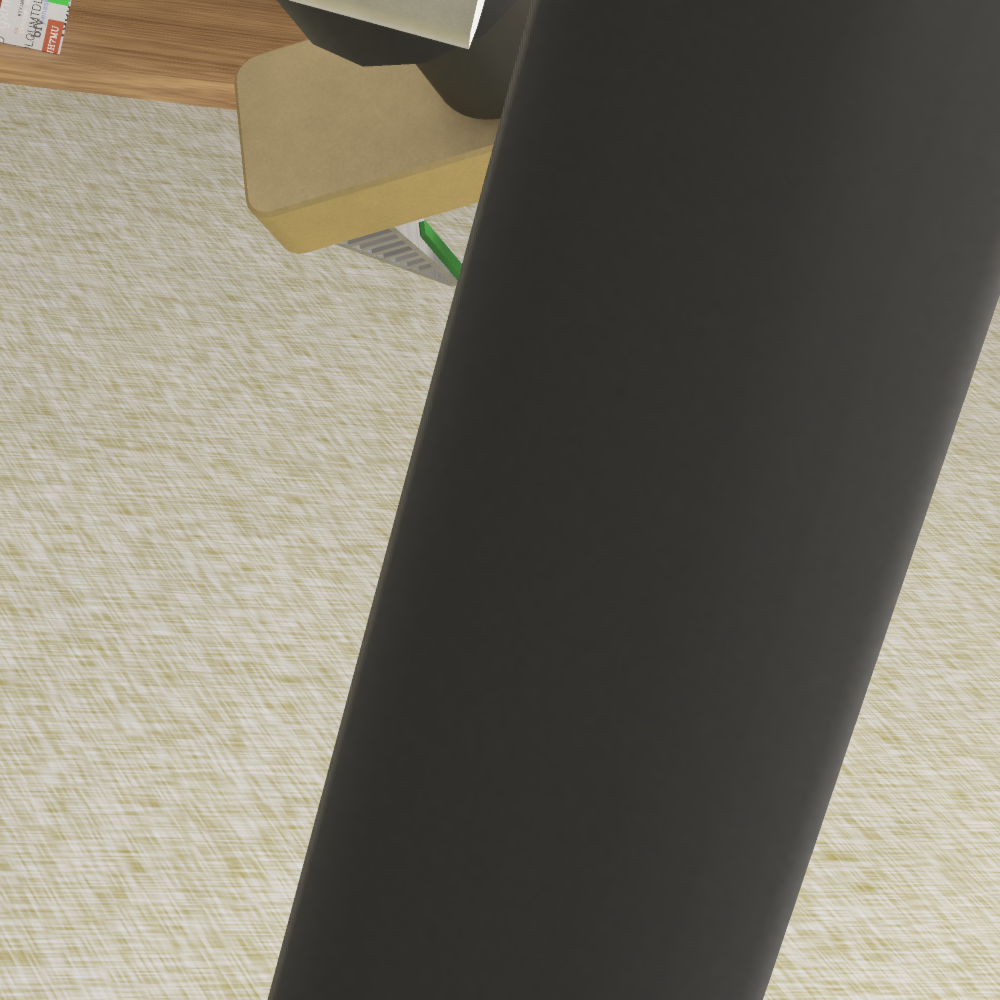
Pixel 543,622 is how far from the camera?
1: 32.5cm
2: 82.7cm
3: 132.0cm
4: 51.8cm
4: 51.8cm
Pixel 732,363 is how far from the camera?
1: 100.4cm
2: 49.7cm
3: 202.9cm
2: 49.7cm
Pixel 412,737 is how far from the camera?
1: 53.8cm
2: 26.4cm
1: 53.8cm
